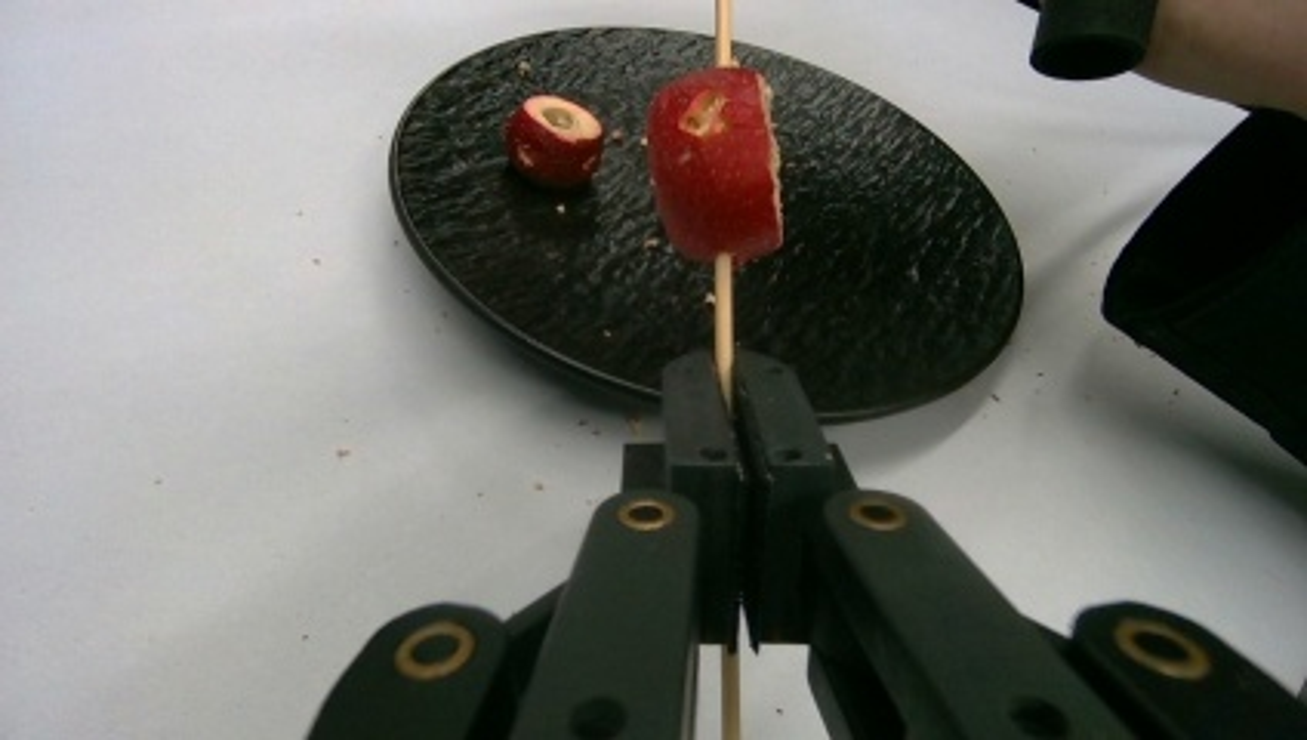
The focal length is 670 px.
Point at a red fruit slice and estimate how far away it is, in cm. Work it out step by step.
Position in the image: (550, 131)
Edge pixels: (507, 141), (602, 141)
Span in pixels = 602 - 507 = 95 px
Real span ≈ 3.0 cm
Distance from the camera = focal length * real span / span in pixels = 670 * 3.0 / 95 = 21.2 cm
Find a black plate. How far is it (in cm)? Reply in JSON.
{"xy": [876, 303], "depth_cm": 20.9}
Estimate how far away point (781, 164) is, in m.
0.26
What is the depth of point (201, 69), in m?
0.25
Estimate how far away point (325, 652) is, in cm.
13.0
